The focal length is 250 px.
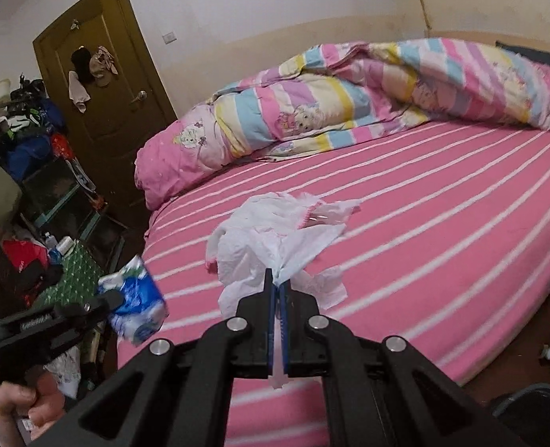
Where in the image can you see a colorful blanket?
(354, 101)

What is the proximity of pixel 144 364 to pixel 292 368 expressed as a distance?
46 millimetres

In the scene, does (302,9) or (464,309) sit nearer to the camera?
(464,309)

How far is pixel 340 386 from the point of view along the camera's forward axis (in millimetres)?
52

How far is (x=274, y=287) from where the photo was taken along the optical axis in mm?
105

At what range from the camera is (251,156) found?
74.1cm

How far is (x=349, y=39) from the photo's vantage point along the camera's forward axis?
148.0 centimetres

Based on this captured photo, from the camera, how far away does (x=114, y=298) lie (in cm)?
17.1

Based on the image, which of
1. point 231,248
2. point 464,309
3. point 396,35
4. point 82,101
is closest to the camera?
point 231,248

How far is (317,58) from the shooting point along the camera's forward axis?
0.654m

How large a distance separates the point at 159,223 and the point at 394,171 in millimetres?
607

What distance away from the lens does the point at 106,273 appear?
1.157 m

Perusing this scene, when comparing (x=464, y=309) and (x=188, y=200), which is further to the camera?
(x=188, y=200)

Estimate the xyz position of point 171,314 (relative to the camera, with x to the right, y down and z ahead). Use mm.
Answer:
(-169, 150, 356)

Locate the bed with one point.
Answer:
(454,240)

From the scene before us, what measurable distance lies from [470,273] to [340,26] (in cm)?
200.9

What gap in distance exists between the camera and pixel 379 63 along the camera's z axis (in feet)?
1.806

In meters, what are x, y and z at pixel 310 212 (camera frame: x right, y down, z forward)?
(0.058, -0.018, 0.397)

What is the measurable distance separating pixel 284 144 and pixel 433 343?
61.6 centimetres

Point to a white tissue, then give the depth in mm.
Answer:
[295, 256], 123 mm

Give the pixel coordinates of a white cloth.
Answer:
(271, 216)

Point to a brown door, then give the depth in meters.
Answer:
[104, 81], 1.206 meters
